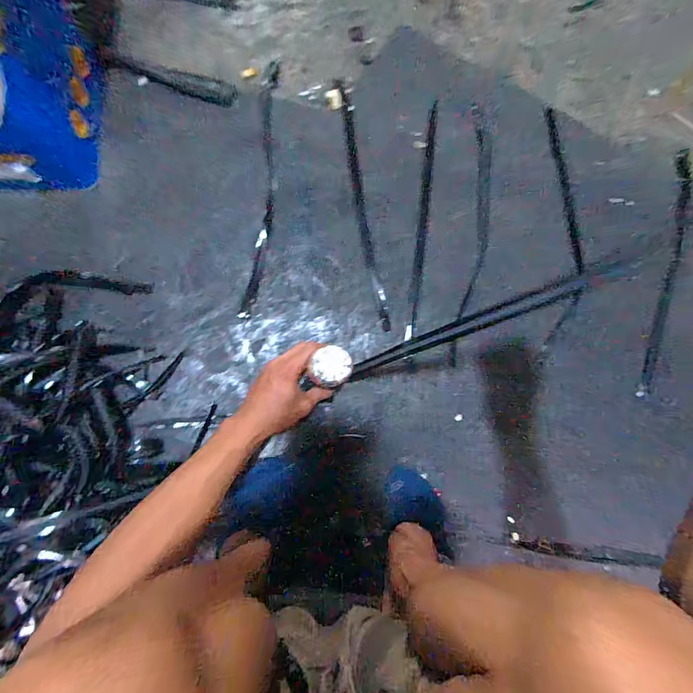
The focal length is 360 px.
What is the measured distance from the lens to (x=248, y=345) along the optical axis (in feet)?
1.875

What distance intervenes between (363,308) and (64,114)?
20.17 inches

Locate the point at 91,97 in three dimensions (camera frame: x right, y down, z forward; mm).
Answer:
(-374, -364, 531)

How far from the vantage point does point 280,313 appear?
58.1cm

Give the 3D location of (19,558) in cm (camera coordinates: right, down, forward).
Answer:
(-38.2, 24.8, 42.4)

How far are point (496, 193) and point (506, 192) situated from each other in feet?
0.062

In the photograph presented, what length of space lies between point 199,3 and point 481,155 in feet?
1.805

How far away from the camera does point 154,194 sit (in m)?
0.594

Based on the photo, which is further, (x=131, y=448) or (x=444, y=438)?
(x=444, y=438)

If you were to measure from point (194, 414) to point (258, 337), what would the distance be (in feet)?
0.483

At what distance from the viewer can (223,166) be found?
1.954ft

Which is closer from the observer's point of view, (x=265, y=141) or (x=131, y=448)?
(x=131, y=448)

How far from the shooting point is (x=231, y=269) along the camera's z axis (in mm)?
591

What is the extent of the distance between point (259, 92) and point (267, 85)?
2.3 centimetres

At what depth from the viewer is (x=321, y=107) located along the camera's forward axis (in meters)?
0.619

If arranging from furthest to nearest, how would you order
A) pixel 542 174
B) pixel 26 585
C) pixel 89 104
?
pixel 542 174
pixel 89 104
pixel 26 585

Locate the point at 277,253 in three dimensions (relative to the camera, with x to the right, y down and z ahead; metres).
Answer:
(-0.113, -0.152, 0.596)

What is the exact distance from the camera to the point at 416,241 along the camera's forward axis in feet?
2.029

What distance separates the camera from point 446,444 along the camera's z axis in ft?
1.981

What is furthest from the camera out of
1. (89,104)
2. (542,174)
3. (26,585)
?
(542,174)

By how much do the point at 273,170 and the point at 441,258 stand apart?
0.318m

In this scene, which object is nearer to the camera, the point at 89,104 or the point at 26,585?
the point at 26,585

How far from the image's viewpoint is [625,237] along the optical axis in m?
0.564
